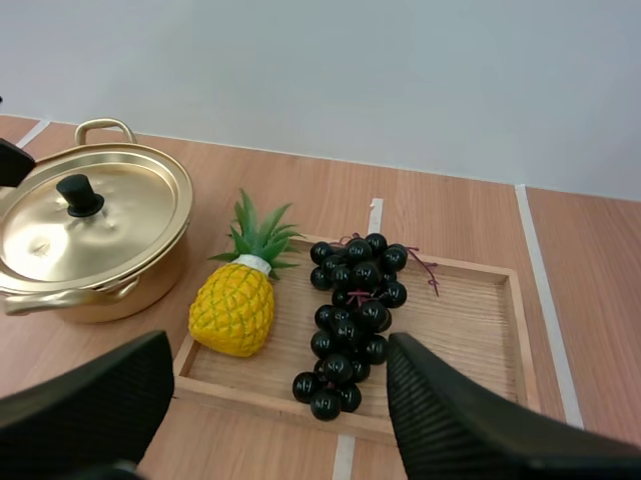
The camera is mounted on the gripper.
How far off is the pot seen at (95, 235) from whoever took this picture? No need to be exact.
12 inches
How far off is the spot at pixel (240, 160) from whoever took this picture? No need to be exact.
19 inches
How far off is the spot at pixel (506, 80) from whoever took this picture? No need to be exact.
15 inches
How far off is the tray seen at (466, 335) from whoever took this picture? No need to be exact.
13 inches
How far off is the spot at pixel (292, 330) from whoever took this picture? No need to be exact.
13 inches
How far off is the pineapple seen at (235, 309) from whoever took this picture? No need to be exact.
11 inches
